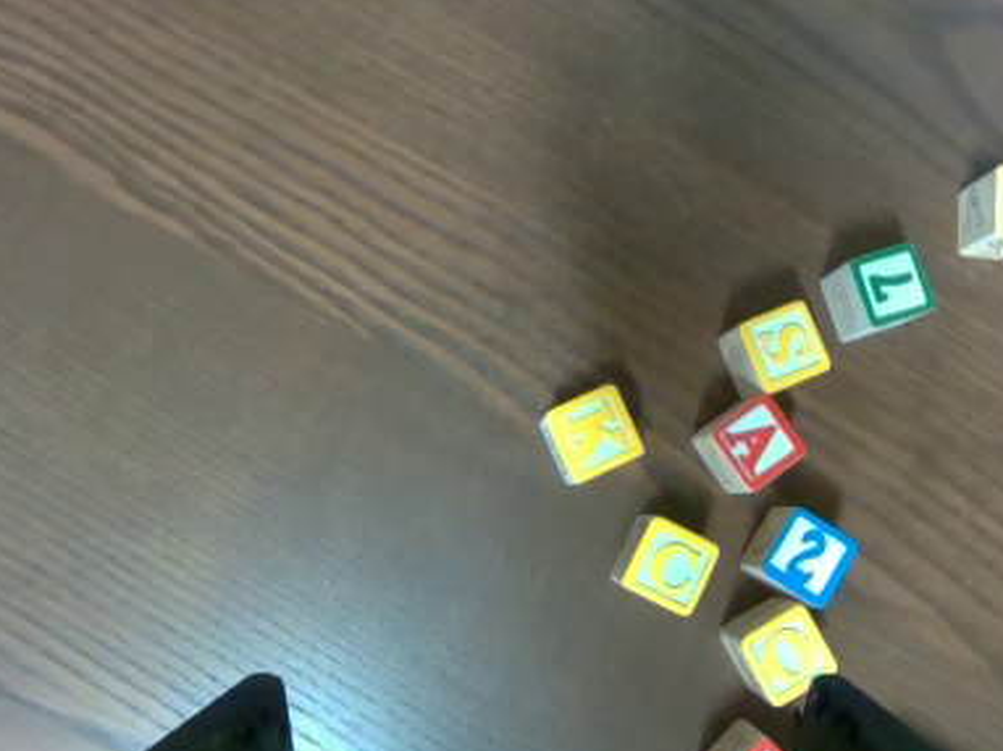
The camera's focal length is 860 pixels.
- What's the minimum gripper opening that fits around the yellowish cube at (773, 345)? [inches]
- 1.5 in.
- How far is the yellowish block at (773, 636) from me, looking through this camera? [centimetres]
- 32.7 cm.
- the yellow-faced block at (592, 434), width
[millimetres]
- 33 mm.
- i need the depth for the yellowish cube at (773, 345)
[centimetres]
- 33.8 cm.
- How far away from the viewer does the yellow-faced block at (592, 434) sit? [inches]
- 13.0 in.
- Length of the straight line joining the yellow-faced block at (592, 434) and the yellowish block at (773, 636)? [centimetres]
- 10.4 cm.
